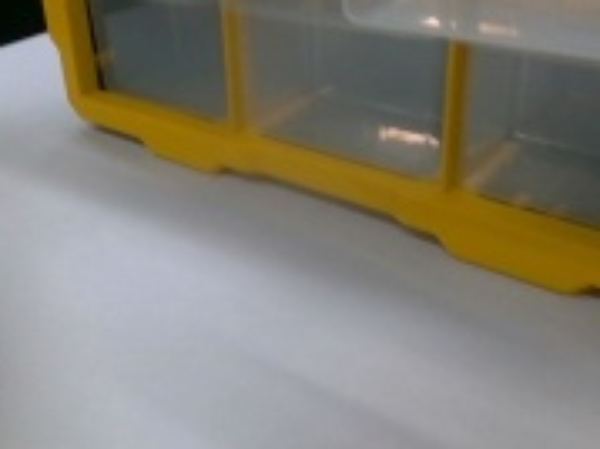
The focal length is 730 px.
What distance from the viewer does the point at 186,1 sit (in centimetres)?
35.2

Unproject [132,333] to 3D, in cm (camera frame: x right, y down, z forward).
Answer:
(-6.5, 4.2, 27.7)

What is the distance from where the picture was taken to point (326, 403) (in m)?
0.244

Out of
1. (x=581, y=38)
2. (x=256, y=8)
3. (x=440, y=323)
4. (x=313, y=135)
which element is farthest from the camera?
(x=313, y=135)

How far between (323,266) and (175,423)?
0.104m

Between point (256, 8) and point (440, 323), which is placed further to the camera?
point (256, 8)

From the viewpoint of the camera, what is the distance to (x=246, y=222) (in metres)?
0.348

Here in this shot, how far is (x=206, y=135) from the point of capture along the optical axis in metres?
0.384

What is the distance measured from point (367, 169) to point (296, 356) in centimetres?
10.9

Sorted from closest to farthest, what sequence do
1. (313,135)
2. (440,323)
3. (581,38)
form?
(581,38) < (440,323) < (313,135)

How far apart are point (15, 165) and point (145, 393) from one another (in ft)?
0.731

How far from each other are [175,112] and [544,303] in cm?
22.5

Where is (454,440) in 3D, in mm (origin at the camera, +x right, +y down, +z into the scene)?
(46, 66, 230)

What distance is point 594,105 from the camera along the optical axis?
274 millimetres

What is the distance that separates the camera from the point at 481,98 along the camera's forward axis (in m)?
0.297

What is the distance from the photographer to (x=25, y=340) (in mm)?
274

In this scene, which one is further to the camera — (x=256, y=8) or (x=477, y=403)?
(x=256, y=8)

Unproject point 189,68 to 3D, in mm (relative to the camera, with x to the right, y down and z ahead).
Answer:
(-61, -85, 392)

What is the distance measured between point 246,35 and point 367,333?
165 mm

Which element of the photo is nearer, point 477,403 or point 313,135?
point 477,403

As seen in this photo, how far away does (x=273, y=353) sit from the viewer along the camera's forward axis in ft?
0.873

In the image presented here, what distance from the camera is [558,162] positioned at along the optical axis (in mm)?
291

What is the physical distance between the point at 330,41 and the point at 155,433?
7.48 inches
